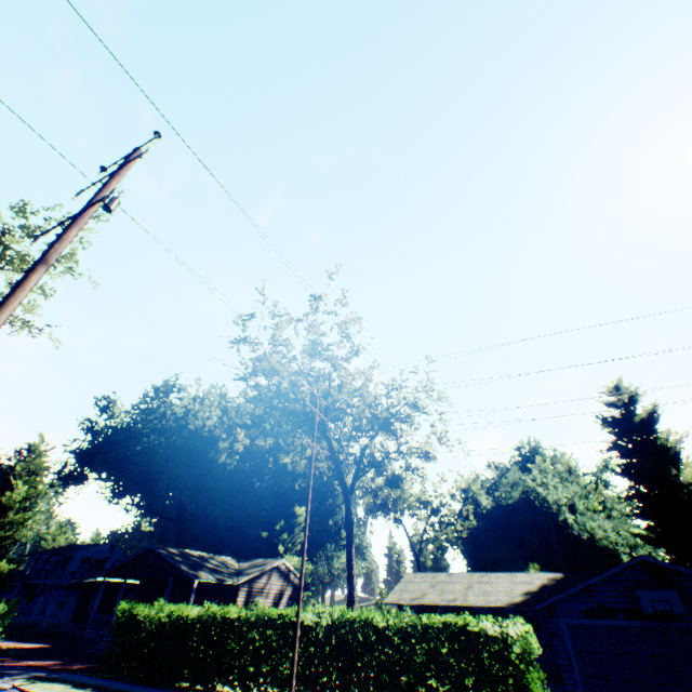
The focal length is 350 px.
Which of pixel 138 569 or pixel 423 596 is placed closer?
pixel 423 596

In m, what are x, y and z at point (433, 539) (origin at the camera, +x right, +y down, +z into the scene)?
(10.97, 24.32, 43.59)

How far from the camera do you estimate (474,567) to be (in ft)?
184

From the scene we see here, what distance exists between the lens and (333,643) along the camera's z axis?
13.6 m

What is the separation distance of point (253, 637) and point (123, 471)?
158 ft

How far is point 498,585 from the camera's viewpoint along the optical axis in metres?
25.5

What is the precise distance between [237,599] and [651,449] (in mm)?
39414

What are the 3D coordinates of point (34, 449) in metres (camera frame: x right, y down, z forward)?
(-36.77, 12.17, 40.78)

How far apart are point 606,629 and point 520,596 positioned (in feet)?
21.9

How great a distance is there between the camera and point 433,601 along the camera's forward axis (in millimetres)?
23984

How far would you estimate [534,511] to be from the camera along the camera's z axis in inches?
1865

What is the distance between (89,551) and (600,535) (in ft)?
229

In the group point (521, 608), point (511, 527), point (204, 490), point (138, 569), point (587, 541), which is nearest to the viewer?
point (521, 608)

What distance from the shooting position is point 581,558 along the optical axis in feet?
151

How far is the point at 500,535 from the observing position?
50.6 m

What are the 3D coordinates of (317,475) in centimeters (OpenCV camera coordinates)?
(-470, 2120, 5678)

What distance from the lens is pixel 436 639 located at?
12.0 meters

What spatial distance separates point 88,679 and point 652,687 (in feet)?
84.2

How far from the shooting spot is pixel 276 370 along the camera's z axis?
33.8 m

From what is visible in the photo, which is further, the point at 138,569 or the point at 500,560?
the point at 500,560

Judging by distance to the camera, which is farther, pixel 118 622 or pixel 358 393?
pixel 358 393

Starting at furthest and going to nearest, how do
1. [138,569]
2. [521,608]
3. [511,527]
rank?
[511,527] → [138,569] → [521,608]

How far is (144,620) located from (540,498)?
49.7 metres
